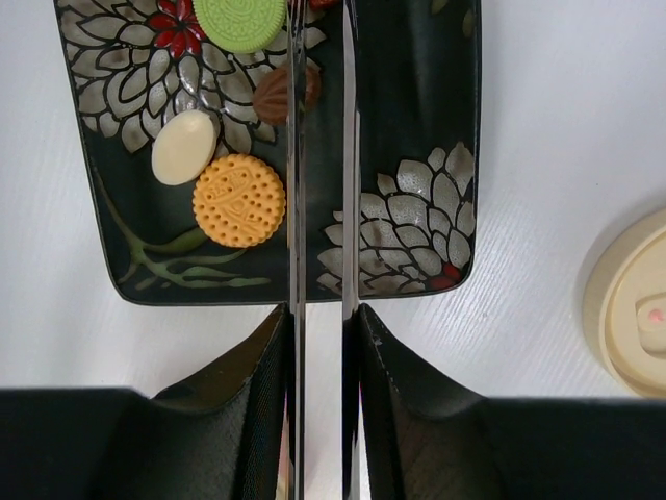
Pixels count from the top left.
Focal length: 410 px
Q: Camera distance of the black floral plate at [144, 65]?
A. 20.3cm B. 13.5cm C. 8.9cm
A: A
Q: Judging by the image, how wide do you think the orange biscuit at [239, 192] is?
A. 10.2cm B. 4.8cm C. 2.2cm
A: B
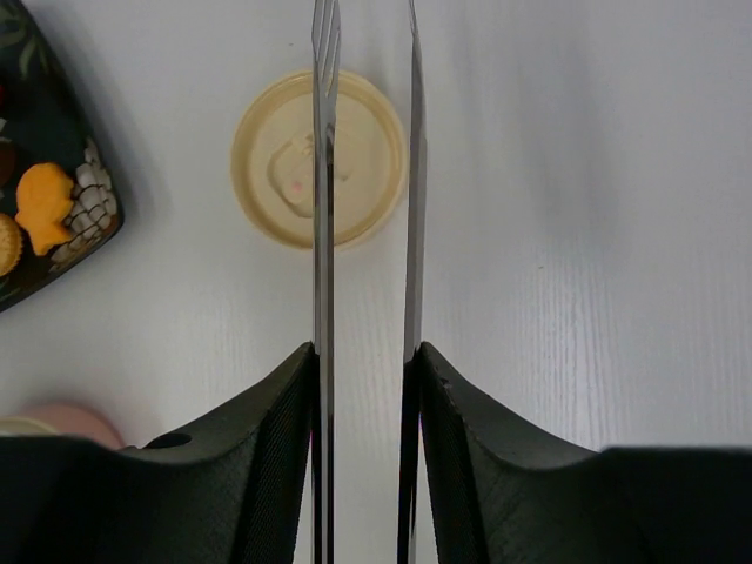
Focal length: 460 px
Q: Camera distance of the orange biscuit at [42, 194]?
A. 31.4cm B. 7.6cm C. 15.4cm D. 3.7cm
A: A
